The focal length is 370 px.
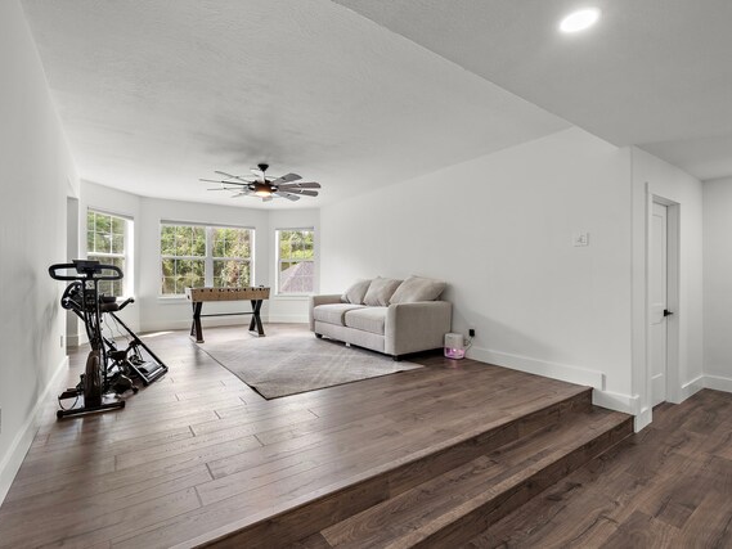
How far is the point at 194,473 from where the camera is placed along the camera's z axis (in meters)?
1.80

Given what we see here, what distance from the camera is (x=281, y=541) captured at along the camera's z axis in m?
1.51

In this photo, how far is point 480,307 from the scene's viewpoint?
13.6ft

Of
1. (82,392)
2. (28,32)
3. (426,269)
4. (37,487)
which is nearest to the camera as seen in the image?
(37,487)

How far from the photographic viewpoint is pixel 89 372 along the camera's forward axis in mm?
2568

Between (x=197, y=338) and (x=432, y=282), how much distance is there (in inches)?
133

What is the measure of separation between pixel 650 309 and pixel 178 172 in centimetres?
528

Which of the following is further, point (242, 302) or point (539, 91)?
point (242, 302)

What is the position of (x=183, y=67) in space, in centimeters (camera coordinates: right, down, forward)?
(-117, -133, 235)

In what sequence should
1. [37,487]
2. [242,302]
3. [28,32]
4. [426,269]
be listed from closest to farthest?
1. [37,487]
2. [28,32]
3. [426,269]
4. [242,302]

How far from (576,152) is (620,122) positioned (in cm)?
75

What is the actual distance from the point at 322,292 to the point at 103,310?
4.57m

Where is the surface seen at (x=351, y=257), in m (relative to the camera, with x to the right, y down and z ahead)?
(-0.25, -0.29, 6.36)

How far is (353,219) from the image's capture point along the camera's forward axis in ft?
20.7

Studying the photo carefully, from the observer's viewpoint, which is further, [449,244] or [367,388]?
[449,244]

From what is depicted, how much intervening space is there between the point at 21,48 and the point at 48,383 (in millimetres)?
2328

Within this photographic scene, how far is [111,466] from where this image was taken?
1.86m

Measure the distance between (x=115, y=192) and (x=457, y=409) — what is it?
19.3 feet

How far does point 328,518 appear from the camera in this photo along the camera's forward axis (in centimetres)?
164

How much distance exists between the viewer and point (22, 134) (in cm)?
200

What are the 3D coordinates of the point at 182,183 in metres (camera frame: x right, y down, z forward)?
(-2.64, -1.31, 5.26)

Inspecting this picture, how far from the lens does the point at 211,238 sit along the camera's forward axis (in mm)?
7024
